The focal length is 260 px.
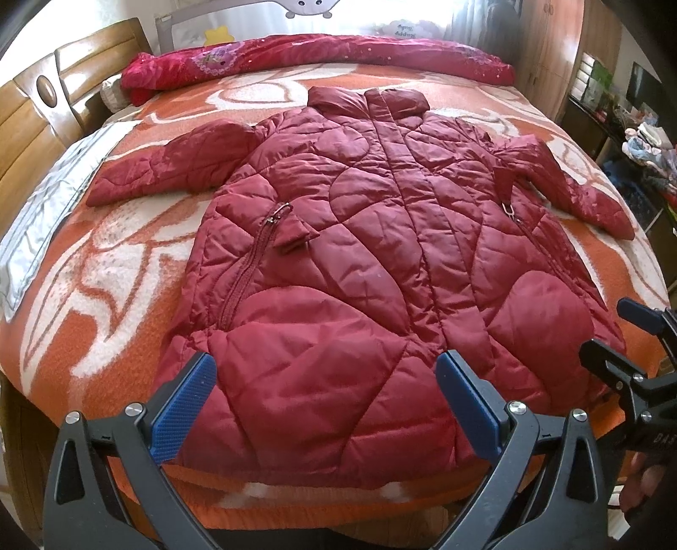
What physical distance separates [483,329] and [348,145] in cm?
29.6

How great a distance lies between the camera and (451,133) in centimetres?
38.2

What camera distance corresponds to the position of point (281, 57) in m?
0.72

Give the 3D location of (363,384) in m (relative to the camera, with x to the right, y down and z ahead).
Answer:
(0.026, 0.072, 0.163)

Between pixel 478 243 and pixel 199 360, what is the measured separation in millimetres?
267

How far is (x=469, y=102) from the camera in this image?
56.9 cm

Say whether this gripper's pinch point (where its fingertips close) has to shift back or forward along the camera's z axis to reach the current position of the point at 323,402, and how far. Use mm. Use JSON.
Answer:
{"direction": "forward", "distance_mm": 24}

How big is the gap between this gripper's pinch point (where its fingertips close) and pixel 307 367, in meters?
0.05

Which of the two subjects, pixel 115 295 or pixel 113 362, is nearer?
pixel 113 362

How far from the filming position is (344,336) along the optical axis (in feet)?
0.59

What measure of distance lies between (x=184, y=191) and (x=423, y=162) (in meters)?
0.38

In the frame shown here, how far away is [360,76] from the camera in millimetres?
650

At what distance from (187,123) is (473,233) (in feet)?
2.24

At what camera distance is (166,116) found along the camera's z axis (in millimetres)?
580

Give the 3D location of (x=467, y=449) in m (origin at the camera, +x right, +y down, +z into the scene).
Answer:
(0.103, 0.125, 0.137)

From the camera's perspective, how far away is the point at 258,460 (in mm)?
138

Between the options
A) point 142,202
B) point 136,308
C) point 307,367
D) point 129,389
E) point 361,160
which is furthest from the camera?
point 142,202

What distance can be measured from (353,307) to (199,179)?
31.2 cm

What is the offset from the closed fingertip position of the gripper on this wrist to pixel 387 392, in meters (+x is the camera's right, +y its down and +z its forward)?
(0.042, 0.044, 0.030)

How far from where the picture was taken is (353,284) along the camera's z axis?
0.21m

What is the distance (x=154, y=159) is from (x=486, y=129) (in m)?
0.75

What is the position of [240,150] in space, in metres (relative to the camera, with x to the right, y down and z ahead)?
(-0.128, -0.188, 0.344)

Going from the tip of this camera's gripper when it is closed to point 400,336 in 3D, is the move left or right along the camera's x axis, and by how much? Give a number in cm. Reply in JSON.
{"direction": "right", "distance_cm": 5.8}

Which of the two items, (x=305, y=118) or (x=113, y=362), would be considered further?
(x=305, y=118)

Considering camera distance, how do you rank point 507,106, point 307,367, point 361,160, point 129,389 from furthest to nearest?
point 507,106
point 361,160
point 129,389
point 307,367

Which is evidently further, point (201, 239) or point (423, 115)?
point (423, 115)

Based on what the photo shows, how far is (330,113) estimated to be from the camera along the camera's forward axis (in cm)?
42.9
